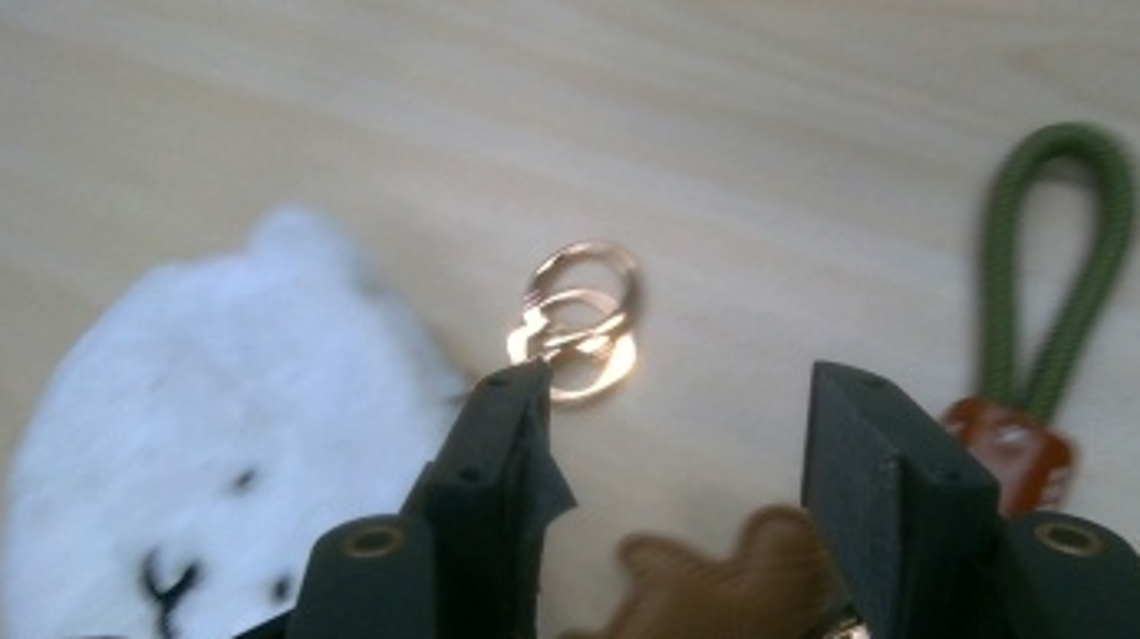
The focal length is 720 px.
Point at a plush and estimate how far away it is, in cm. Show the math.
Location: (215, 452)
Edges: (0, 637), (385, 287)
Apparent span = √((385 - 0)² + (637 - 287)²) = 520 px
True span ≈ 12.6 cm
Depth = focal length · true span / apparent span = 720 · 12.6 / 520 = 17.4 cm
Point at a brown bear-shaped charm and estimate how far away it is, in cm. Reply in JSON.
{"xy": [710, 607], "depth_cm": 14.4}
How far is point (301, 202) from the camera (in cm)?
21.2
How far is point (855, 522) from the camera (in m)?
0.09
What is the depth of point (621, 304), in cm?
17.9
